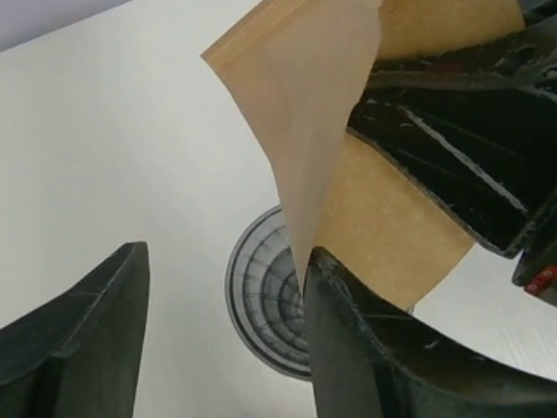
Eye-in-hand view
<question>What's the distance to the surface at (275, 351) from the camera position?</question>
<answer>About 33.0 cm</answer>
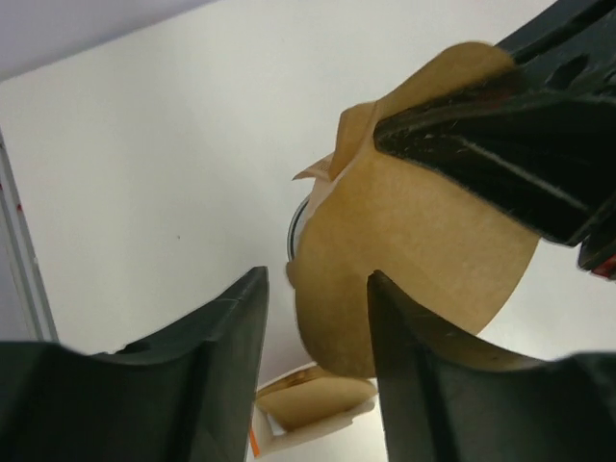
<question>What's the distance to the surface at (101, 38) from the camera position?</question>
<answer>About 55.4 cm</answer>
